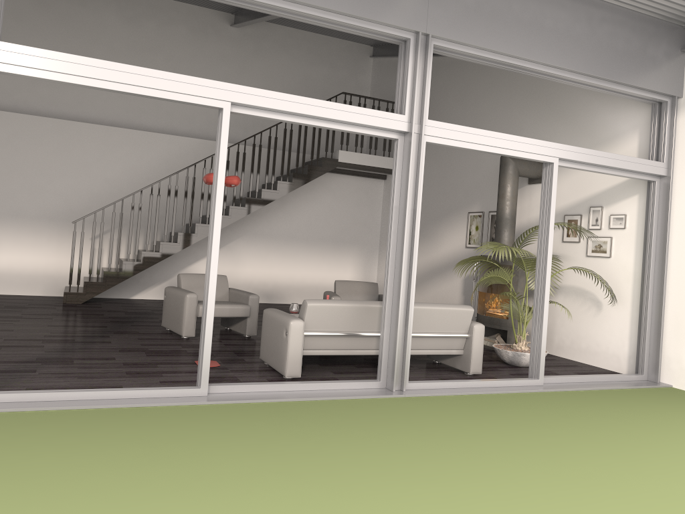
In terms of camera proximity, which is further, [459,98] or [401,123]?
[459,98]

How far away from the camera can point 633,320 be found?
22.0 ft

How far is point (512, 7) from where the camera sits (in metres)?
5.42

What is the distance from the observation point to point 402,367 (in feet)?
16.6

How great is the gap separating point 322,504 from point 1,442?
1829 millimetres

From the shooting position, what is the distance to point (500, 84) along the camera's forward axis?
9.22 meters

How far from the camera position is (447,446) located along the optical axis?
3.73 m

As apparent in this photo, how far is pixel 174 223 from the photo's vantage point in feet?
32.4

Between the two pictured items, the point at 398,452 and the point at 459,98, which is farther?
the point at 459,98

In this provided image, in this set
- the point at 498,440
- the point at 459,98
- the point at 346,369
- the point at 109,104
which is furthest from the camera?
the point at 109,104

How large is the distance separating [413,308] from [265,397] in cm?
146

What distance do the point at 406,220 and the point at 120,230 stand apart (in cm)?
613

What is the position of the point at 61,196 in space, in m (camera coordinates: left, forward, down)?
(4.78, 10.08, -0.64)

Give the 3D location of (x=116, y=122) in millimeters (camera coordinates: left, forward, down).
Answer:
(4324, 11353, -2142)

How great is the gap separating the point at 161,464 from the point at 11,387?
1914 millimetres

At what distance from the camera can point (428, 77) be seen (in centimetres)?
513

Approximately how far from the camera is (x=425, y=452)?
359 centimetres

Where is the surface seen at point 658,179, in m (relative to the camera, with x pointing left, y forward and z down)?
(-3.42, 6.41, -0.59)

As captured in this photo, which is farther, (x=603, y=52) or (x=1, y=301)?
(x=1, y=301)

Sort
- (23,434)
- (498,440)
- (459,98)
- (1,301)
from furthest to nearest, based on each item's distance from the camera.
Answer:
1. (459,98)
2. (1,301)
3. (498,440)
4. (23,434)

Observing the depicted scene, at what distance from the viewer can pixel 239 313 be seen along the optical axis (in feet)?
23.4

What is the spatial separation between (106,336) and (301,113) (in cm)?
371

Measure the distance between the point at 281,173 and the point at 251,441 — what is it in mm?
7472
